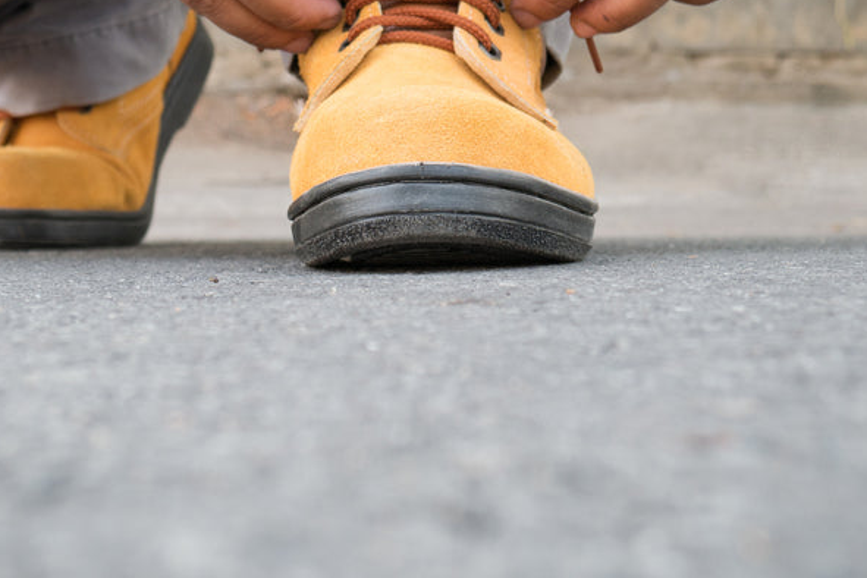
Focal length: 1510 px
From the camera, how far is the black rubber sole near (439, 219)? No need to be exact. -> around 523 millimeters
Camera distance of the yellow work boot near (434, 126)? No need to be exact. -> around 532 millimeters
